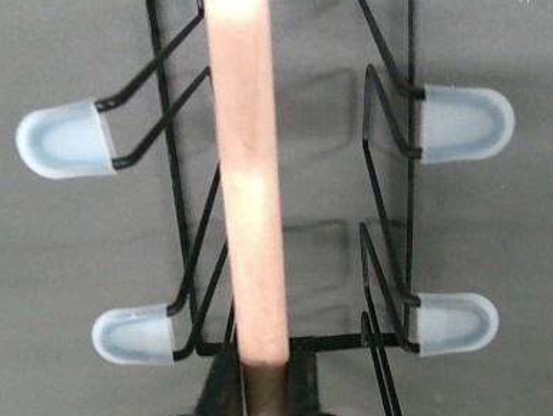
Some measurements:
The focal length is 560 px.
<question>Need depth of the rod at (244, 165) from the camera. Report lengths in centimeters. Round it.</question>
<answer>13 cm</answer>
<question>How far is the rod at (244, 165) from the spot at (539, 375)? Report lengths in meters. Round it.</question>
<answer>0.32 m</answer>
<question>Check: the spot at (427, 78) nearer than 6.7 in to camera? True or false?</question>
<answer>false</answer>
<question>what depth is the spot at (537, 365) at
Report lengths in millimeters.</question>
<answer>357 mm</answer>
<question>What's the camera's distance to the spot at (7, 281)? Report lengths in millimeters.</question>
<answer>355 mm</answer>
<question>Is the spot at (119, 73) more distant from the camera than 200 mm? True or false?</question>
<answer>true</answer>
